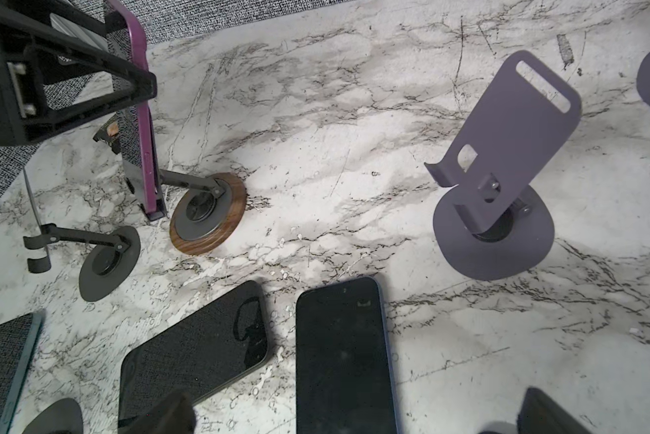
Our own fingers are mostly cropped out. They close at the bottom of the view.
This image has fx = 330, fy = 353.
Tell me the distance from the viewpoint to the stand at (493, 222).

19.8 cm

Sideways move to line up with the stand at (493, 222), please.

right by 7.7 cm

